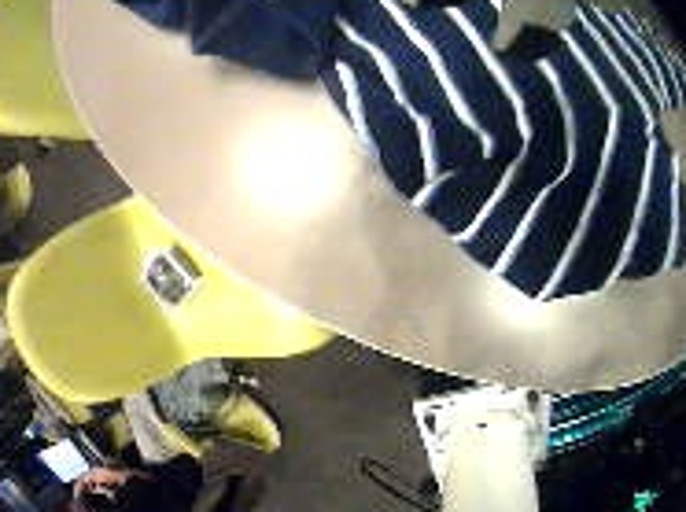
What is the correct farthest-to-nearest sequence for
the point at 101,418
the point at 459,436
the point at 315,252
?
the point at 101,418, the point at 459,436, the point at 315,252

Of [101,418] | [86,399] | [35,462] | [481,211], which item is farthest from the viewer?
[35,462]

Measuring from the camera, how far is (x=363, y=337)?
0.611ft

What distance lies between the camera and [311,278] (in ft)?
0.596

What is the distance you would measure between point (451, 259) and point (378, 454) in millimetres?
1544

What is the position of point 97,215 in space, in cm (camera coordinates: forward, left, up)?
(49.8, 57.7, 12.3)

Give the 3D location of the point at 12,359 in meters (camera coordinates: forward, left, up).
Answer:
(1.309, 3.205, -0.952)

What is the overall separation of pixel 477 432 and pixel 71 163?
2.115 m

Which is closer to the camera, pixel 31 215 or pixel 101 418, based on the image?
pixel 101 418

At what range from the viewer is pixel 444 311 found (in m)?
0.170

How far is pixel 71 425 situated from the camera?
0.670 meters

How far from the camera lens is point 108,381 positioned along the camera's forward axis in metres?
0.454

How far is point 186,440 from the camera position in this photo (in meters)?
0.899

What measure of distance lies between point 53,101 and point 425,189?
513 millimetres

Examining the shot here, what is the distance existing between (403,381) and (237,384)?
0.821m

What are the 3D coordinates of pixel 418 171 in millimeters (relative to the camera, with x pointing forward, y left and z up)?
(135, -37, 41)

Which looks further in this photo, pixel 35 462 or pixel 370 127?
pixel 35 462

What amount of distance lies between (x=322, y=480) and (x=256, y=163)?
1.983 meters

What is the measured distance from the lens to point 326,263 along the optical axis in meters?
0.177

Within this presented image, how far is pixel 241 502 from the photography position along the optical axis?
86.3cm

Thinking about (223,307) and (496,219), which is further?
(223,307)

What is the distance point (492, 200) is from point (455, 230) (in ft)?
0.075

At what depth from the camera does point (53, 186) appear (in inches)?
48.22
